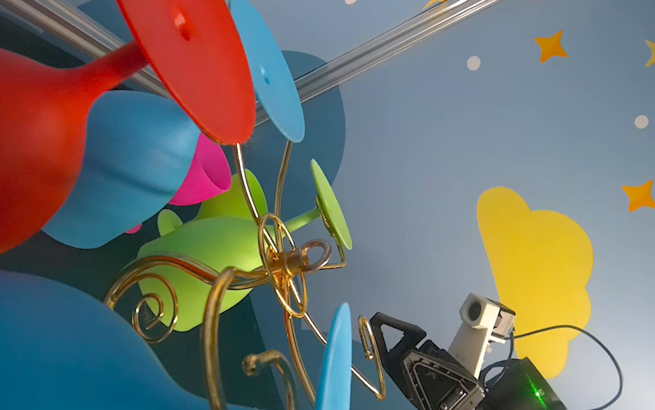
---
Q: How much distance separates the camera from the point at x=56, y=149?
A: 139mm
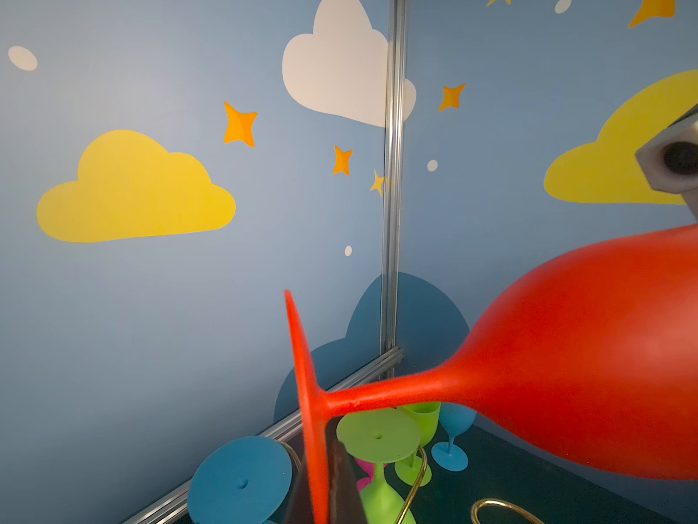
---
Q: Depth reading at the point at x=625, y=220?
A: 562mm
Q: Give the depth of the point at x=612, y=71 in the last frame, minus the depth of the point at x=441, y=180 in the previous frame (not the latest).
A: -264mm
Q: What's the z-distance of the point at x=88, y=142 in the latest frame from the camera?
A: 346mm
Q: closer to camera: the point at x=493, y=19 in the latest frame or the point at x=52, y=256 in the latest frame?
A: the point at x=52, y=256 in the latest frame
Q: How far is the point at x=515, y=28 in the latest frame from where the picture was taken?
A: 624mm
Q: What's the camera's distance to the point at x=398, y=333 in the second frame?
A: 902mm
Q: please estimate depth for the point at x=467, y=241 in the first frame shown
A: 792mm
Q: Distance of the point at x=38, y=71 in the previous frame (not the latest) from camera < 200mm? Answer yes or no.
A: yes
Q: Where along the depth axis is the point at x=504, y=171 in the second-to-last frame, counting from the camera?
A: 790mm
